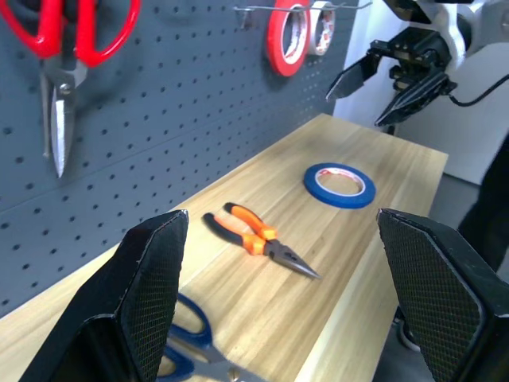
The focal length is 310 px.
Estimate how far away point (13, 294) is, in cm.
27.9
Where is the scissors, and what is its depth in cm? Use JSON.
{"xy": [218, 369], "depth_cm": 25.1}
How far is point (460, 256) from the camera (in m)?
0.069
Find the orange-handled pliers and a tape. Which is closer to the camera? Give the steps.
Orange-handled pliers: at (262, 242), depth ≈ 36.6 cm
Tape: at (343, 200), depth ≈ 45.2 cm
Compare the depths: 36.6 < 45.2
Closer to the camera: orange-handled pliers
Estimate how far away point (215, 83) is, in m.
0.385
